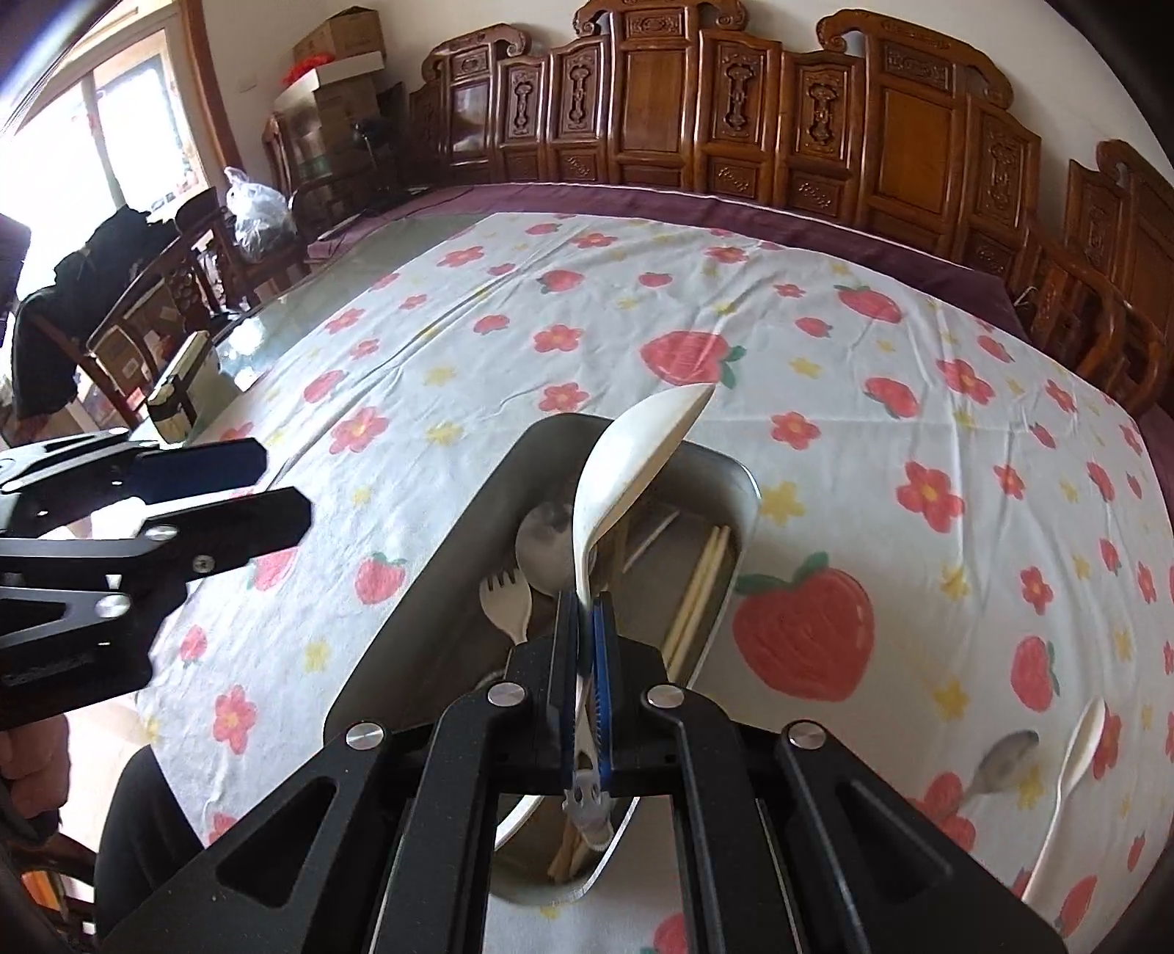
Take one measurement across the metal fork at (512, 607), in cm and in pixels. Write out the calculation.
Physical span ~ 2.2 cm
Edges: (486, 616), (531, 601)
Span in pixels = sqrt((531 - 486)**2 + (616 - 601)**2) = 47 px
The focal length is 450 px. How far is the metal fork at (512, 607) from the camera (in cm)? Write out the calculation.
Distance = focal length * physical span / span in pixels = 450 * 2.2 / 47 = 21.1 cm
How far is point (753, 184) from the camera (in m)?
0.91
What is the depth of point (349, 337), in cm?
44.2
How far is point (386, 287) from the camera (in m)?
0.52
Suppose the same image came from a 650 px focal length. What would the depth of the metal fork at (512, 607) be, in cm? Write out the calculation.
Distance = focal length * physical span / span in pixels = 650 * 2.2 / 47 = 30.4 cm
